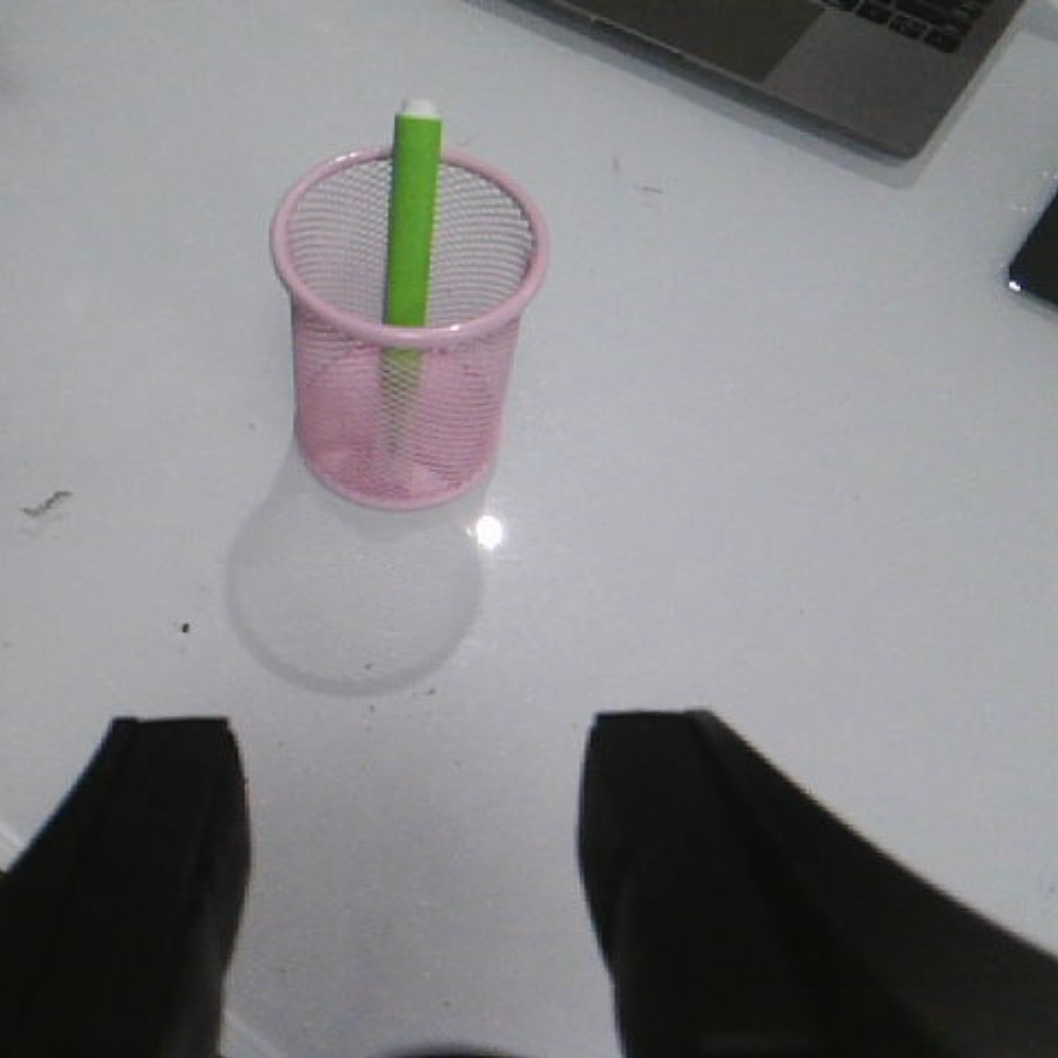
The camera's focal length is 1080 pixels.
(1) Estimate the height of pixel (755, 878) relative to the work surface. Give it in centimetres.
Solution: about 25.2 centimeters
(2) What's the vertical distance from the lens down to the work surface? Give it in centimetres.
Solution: about 34.1 centimeters
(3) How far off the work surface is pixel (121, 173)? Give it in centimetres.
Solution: about 0.0 centimeters
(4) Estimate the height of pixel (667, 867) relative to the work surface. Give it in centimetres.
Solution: about 25.0 centimeters
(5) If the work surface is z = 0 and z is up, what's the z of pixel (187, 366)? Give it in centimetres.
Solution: about 0.0 centimeters
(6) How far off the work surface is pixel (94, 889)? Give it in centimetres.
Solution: about 25.0 centimeters
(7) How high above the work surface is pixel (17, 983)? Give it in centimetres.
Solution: about 25.6 centimeters
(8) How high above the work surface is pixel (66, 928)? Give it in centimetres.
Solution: about 25.3 centimeters
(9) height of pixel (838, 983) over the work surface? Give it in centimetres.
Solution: about 26.1 centimeters
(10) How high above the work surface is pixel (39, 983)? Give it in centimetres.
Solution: about 25.7 centimeters
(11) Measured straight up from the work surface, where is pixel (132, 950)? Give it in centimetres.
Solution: about 25.5 centimeters
